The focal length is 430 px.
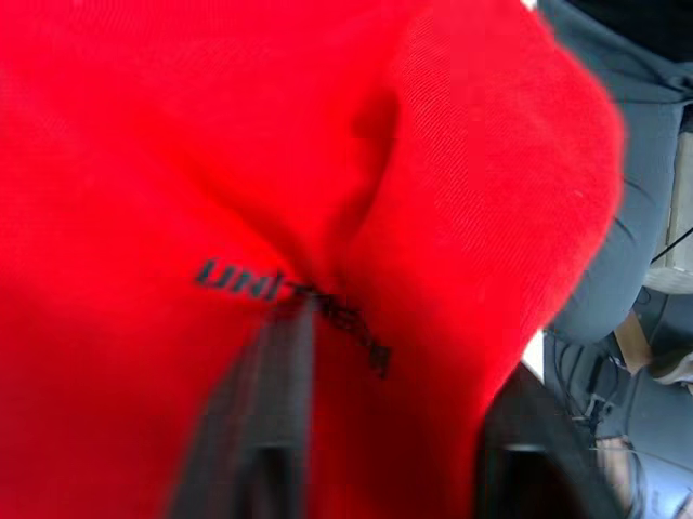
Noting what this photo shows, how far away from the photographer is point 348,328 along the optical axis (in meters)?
0.079

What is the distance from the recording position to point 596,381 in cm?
93.1

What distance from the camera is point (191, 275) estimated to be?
9.3 cm

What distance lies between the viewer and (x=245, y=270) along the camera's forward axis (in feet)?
0.314

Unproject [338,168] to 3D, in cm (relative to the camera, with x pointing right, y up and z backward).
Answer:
(-0.2, 1.9, -8.9)

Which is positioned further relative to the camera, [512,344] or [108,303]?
[108,303]

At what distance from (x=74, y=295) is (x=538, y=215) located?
0.303ft

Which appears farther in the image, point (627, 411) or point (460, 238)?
point (627, 411)

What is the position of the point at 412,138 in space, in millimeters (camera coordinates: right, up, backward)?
(11, 20, -71)

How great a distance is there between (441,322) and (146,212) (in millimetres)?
66

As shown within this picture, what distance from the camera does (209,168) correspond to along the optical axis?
89 mm

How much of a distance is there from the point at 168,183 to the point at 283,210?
0.085 ft

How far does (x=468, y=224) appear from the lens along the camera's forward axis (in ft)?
0.218

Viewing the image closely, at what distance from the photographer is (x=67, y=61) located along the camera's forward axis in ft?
0.289

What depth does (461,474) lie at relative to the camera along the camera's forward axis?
62 mm

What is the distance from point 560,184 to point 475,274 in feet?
0.085

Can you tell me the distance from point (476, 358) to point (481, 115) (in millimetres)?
41

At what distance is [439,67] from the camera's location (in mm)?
77

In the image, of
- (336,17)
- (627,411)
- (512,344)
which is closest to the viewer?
(512,344)

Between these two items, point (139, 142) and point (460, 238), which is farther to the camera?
point (139, 142)

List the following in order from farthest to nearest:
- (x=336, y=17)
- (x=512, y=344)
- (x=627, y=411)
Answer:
(x=627, y=411) > (x=336, y=17) > (x=512, y=344)

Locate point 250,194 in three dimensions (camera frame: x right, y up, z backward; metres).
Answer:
(-0.020, 0.013, -0.088)

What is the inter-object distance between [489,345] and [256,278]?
0.180ft
